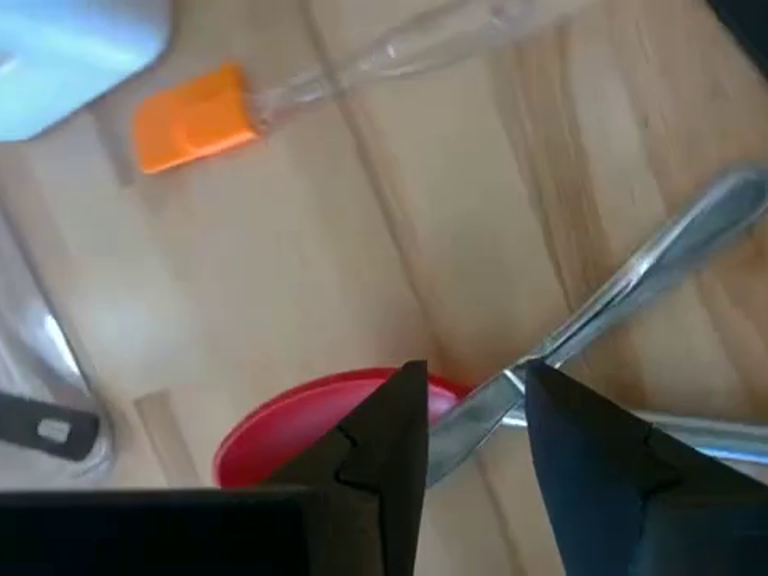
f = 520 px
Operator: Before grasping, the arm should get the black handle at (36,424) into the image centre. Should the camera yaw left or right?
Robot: Left.
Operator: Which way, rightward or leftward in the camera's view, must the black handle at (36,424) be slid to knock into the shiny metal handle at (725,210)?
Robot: Rightward.
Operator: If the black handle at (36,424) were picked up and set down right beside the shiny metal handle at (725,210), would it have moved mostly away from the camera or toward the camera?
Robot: Toward the camera.
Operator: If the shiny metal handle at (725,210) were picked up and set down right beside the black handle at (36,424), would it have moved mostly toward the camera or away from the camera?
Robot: Away from the camera.
